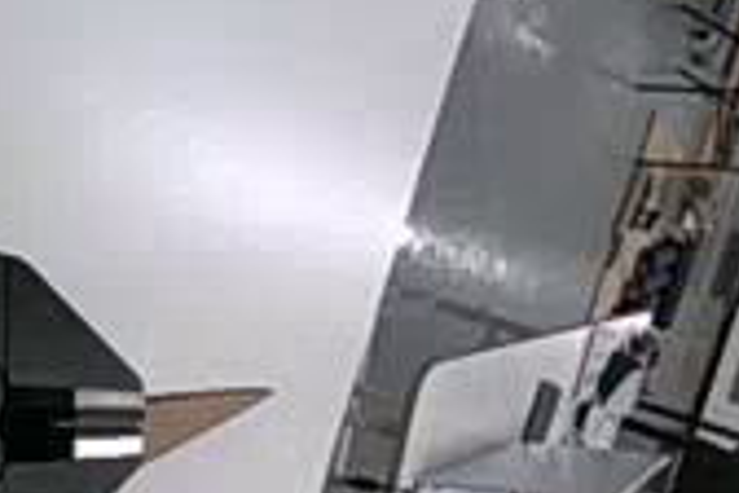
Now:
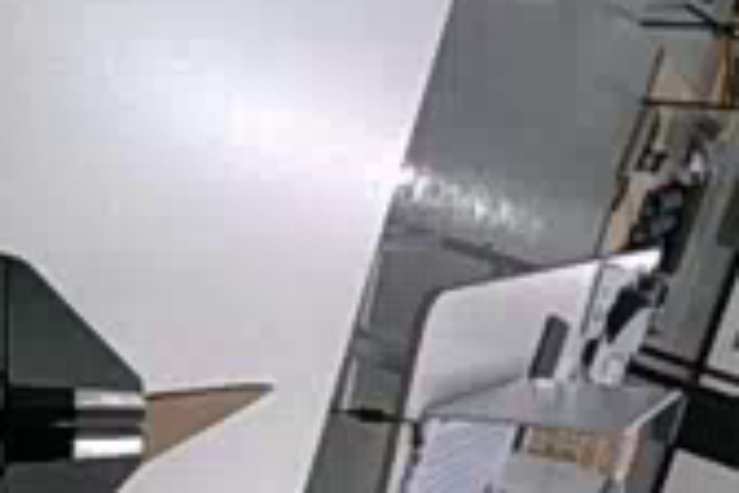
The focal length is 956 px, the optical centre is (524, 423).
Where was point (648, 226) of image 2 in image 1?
[642, 283]
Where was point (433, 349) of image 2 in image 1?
[426, 419]
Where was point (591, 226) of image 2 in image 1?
[585, 283]
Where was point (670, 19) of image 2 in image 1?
[663, 83]
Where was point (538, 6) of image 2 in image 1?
[535, 71]
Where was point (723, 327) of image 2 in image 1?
[718, 381]
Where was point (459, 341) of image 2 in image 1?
[452, 410]
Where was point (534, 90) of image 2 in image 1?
[529, 153]
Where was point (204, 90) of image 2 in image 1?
[206, 202]
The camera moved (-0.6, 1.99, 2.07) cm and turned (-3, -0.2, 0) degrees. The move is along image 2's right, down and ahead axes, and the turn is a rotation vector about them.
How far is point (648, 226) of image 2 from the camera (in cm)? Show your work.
In image 1: (642, 283)
Lens distortion: small
With the camera's turn undone = (642, 283) rotated by (3, 0.2, 0) degrees = (646, 231)
Disparity in y = 231 − 226 = 5 px, too small to triangulate
Depth ≈ 515.4 cm
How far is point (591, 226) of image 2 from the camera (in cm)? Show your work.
In image 1: (585, 283)
Lens distortion: small
With the camera's turn undone = (585, 283) rotated by (3, 0.2, 0) degrees = (589, 231)
Disparity in y = 231 − 226 = 5 px, too small to triangulate
Depth ≈ 430.2 cm
